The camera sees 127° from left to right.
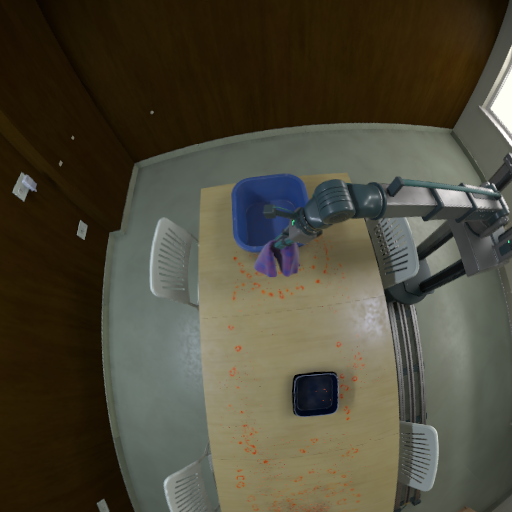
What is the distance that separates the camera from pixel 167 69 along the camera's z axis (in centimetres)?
140.7

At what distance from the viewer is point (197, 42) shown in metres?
1.240

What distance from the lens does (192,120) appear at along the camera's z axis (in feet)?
6.498

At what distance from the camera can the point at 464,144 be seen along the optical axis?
6.701 feet

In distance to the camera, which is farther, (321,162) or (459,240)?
(321,162)

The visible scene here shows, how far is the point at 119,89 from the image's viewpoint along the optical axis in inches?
56.39

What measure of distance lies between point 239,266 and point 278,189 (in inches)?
15.68

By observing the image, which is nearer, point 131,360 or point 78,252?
point 78,252

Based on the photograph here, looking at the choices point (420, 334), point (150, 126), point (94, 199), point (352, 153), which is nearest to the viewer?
point (420, 334)

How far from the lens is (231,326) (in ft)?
2.978

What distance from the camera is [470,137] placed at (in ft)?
6.187

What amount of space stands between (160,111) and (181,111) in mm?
207

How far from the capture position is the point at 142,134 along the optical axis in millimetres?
1977

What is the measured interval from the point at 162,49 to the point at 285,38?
1.001 m

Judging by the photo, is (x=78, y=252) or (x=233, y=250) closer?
(x=233, y=250)

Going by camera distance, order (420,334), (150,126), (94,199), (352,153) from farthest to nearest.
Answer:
(352,153) > (150,126) > (94,199) > (420,334)

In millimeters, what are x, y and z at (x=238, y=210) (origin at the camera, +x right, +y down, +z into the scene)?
(-74, -193, 967)

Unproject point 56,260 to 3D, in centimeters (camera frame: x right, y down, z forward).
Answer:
(-142.9, 3.2, 122.9)

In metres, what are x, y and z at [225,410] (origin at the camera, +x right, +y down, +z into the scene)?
(-0.122, 0.616, 0.778)

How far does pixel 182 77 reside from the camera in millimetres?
1518

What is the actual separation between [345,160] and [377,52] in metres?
1.223

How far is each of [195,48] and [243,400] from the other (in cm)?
232.9

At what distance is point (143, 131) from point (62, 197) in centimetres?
109.1
